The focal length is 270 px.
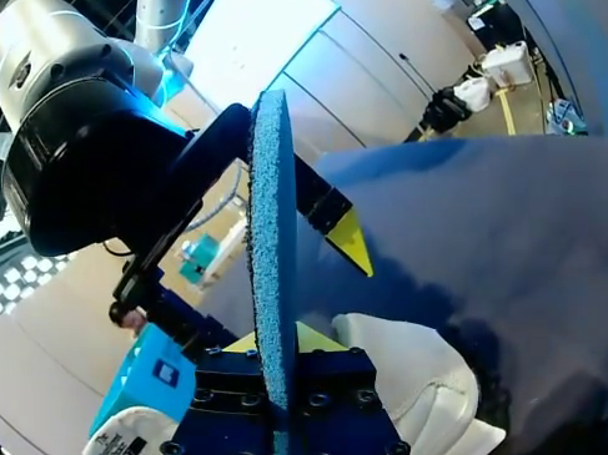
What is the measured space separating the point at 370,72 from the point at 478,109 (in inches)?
37.45

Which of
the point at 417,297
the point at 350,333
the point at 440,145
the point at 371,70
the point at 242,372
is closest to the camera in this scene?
the point at 242,372

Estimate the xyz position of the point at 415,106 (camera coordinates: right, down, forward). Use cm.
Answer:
(100.7, -106.7, 203.2)

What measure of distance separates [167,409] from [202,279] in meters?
1.533

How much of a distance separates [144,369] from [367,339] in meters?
0.488

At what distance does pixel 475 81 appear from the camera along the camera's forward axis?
5.165ft

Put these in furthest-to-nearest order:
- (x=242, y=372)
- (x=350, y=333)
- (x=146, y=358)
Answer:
1. (x=146, y=358)
2. (x=350, y=333)
3. (x=242, y=372)

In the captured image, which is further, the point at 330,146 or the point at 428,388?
the point at 330,146

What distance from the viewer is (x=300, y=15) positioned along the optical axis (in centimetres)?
112.9

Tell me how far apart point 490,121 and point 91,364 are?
3.553 meters

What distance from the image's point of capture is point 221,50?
4.403 ft

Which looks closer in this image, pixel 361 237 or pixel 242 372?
pixel 242 372

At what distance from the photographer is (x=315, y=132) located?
202.8cm

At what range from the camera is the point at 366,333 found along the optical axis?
0.094m

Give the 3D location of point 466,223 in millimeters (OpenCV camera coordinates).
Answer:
(163, -3, 229)

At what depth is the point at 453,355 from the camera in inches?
3.43

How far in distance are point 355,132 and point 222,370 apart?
2.213 metres

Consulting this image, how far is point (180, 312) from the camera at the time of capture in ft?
0.444

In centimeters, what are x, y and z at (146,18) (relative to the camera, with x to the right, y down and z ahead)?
(-27.6, -38.1, 29.7)

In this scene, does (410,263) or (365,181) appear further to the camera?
(365,181)

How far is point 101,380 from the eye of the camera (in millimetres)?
1353

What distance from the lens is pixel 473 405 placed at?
0.078 meters

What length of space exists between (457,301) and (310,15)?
1.545 m
